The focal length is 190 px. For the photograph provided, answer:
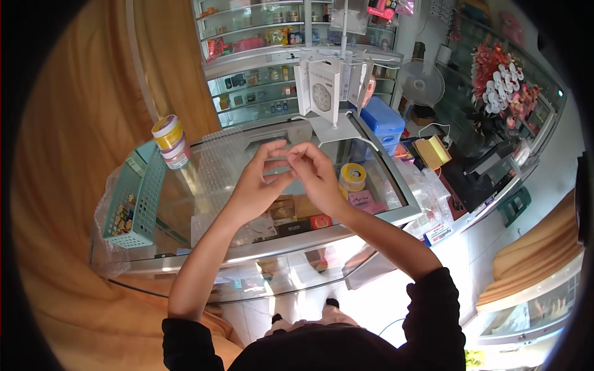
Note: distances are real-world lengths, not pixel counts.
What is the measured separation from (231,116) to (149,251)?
5.706 feet

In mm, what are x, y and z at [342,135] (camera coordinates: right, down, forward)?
(101, -157, 433)

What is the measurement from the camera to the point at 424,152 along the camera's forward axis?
70.0 cm

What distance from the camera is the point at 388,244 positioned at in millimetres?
270

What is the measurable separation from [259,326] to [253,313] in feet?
0.348

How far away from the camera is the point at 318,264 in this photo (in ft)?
3.923

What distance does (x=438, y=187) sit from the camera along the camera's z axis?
599 millimetres

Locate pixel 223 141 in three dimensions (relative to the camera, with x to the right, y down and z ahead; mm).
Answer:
(-219, -167, 487)

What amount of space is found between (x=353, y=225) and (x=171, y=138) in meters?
0.457

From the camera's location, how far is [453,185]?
0.655m

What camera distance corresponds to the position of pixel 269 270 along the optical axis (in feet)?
4.274

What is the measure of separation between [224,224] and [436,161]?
2.907 feet

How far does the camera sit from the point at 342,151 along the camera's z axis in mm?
678

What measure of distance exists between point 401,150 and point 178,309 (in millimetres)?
854

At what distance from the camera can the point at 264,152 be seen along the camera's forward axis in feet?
0.876

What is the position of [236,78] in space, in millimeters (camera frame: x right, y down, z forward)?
(-559, -1054, 1325)

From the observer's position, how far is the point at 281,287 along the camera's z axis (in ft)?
3.927
